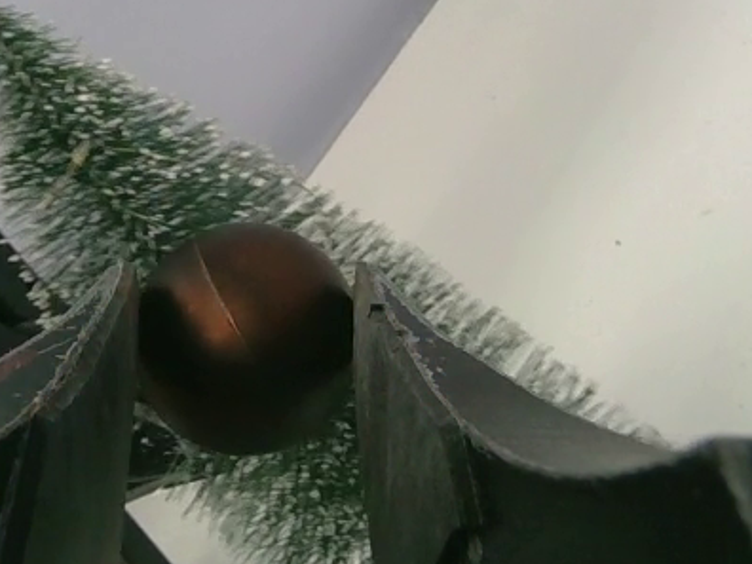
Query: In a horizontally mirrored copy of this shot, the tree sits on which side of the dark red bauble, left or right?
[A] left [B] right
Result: [B]
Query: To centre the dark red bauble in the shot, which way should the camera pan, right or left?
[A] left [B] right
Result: [A]
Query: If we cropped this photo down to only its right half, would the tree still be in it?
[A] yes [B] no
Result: [B]
